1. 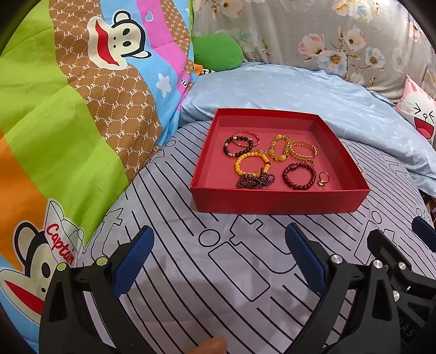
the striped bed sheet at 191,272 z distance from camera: 16 centimetres
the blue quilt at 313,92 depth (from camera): 49 centimetres
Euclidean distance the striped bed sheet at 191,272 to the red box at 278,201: 13 centimetres
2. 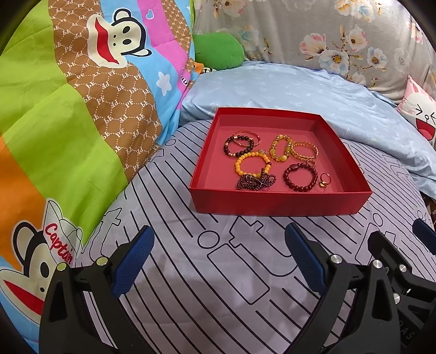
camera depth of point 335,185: 23 centimetres
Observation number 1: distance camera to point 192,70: 63 centimetres
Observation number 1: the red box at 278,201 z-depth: 19 centimetres
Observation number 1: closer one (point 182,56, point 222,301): Point 222,301
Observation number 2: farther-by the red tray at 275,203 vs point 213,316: 6 centimetres
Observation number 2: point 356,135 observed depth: 31 centimetres
